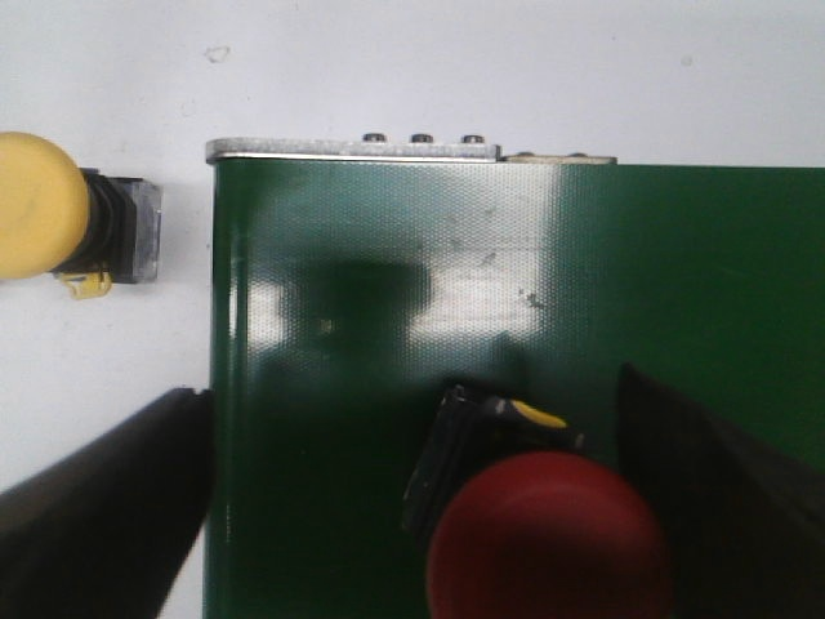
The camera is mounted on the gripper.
**Side offset from my fingertips to the yellow button located at (44, 196)? (in cm) Round it. Answer in JSON. Count left as positive.**
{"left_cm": 9}

**Please report the up or down distance, in the wrist camera image, between the gripper's pointing line and the yellow button located at (44, 196). (in cm) Round it. Answer in JSON. Count down as positive.**
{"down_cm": -3}

